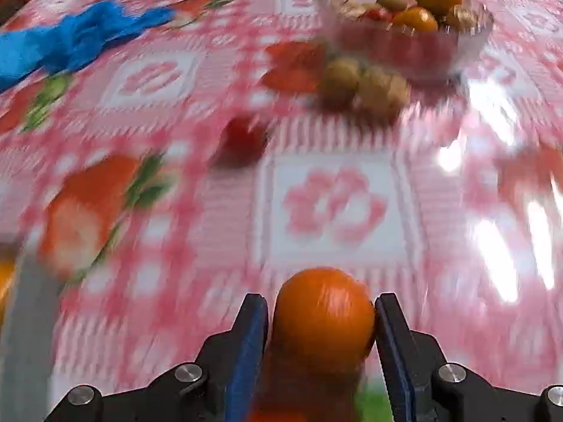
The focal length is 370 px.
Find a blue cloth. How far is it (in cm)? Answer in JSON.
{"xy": [67, 45], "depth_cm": 26.2}
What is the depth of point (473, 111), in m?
0.21
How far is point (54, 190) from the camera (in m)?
0.18
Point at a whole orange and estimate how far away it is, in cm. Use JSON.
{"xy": [324, 319], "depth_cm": 9.5}
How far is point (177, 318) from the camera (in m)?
0.14
